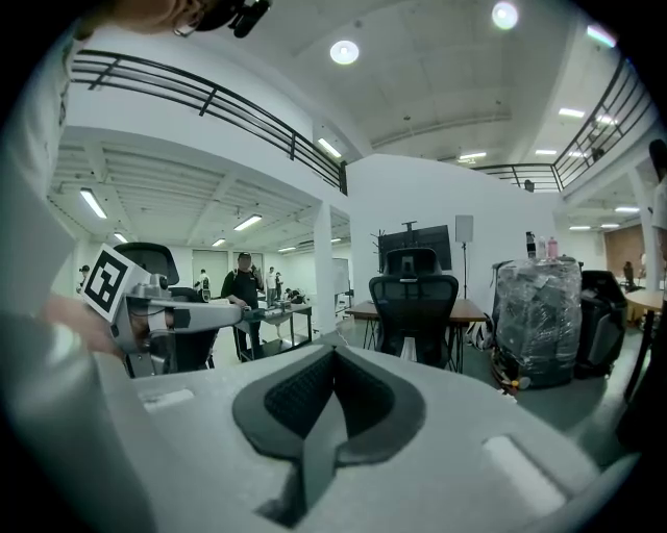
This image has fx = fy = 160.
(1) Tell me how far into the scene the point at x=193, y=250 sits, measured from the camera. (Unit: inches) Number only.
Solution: 172.5
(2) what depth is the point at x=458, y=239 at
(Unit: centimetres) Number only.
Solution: 190.1
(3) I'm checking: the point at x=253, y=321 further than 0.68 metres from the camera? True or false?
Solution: true
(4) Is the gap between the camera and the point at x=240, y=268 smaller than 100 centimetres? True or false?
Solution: false
